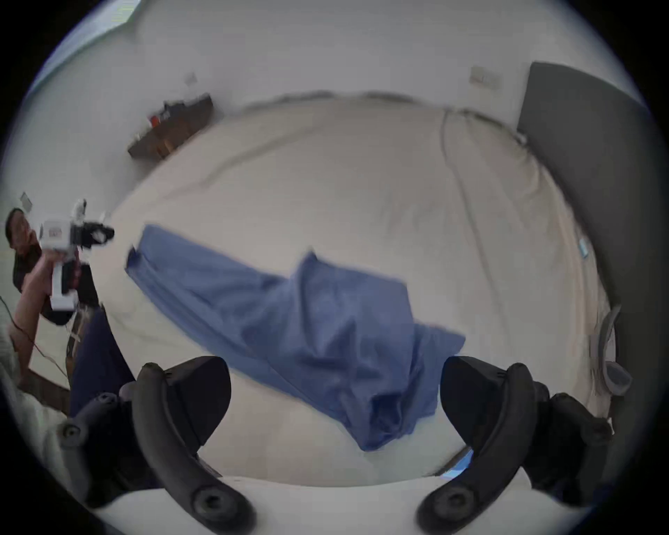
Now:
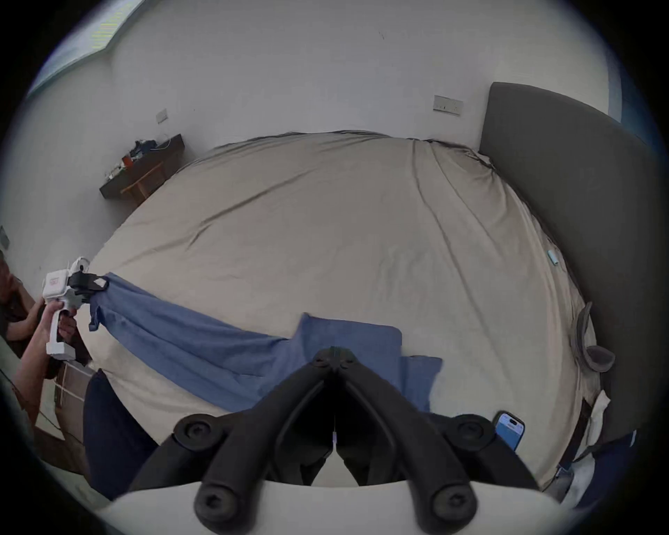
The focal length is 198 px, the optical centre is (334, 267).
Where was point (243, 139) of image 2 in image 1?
[272, 98]
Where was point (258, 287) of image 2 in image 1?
[256, 224]
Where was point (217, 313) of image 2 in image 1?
[213, 248]
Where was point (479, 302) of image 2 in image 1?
[495, 272]
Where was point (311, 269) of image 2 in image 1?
[312, 210]
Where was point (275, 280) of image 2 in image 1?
[273, 219]
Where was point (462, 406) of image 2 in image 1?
hidden
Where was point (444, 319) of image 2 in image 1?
[449, 280]
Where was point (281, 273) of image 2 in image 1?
[281, 213]
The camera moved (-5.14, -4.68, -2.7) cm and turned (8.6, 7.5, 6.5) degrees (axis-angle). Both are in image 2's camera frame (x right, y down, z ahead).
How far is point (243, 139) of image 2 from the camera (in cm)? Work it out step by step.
In image 1: (272, 98)
Lens distortion: too large to triangulate
Estimated depth ≈ 116.5 cm
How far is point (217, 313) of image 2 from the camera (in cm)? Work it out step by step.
In image 1: (213, 248)
Lens distortion: too large to triangulate
Estimated depth ≈ 32.8 cm
